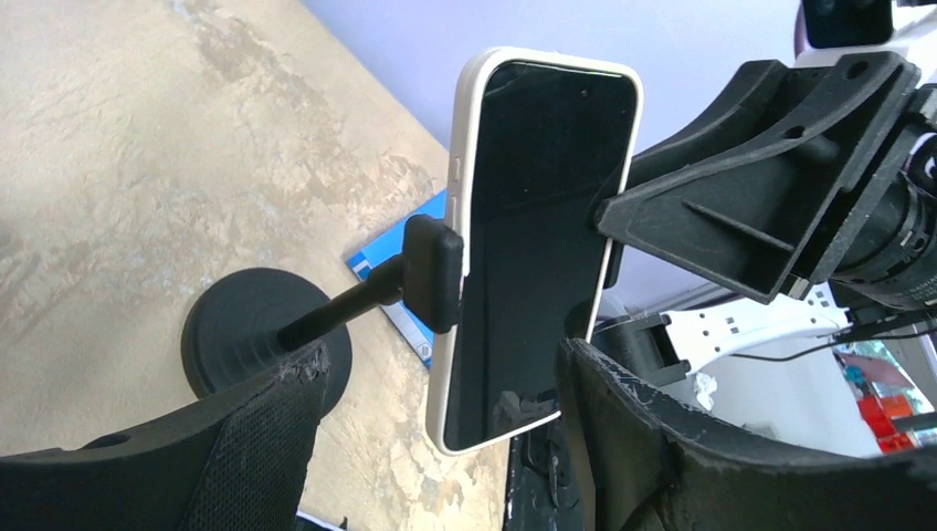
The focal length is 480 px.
(1) Straight-line check: does the phone lie more than 10 centimetres from the fingertips?
Solution: No.
(2) From where the camera sits, is the phone farther or closer than the black clamp stand at (262, 314)?
Solution: closer
(3) Which side of the frame must the black clamp stand at (262, 314) be shifted toward so it is in line with the gripper?
Solution: right
(4) Which way, up or down in the image, would the phone have to slide to end up at the black clamp stand at (262, 314)?
Solution: down
